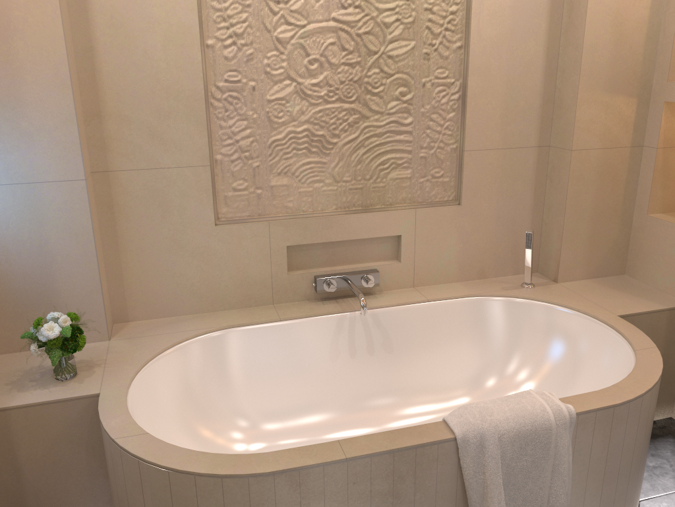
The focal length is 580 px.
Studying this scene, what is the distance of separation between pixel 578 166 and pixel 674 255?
21.5 inches

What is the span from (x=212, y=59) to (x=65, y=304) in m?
1.03

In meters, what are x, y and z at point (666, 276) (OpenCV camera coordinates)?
(1.42, 0.10, 2.52)

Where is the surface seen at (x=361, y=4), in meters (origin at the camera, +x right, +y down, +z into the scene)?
(0.09, -0.95, 2.23)

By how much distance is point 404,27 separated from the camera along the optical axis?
230 centimetres

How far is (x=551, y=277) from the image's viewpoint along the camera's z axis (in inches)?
106

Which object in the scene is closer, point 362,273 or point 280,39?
point 280,39

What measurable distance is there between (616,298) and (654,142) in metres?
0.69

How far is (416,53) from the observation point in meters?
2.35

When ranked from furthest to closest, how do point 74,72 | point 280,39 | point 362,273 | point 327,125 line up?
point 362,273
point 327,125
point 280,39
point 74,72

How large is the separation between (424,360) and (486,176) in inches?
33.3

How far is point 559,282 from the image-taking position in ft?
8.74

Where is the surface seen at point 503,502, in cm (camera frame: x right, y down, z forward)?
(44, 67, 157)

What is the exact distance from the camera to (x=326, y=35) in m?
2.24

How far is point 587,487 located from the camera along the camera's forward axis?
179 centimetres

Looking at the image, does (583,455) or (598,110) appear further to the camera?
(598,110)

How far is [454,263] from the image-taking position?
8.71ft

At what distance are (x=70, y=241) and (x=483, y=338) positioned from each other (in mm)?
1690

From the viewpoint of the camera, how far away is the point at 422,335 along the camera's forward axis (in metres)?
2.48

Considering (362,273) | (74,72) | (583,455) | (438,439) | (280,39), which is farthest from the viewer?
(362,273)

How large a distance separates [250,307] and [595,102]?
1.68m

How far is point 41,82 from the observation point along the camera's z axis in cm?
186

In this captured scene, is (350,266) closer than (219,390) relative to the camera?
No
